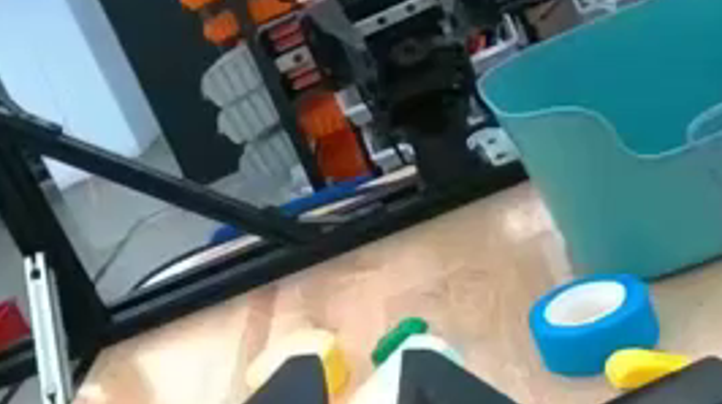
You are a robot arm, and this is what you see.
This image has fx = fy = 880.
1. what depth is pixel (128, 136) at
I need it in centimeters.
502.0
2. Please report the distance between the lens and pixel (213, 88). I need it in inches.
112.6
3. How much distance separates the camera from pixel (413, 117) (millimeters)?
748
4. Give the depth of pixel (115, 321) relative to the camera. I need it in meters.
0.795
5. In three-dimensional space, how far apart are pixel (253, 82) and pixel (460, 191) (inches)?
85.3
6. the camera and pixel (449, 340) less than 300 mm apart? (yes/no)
No.
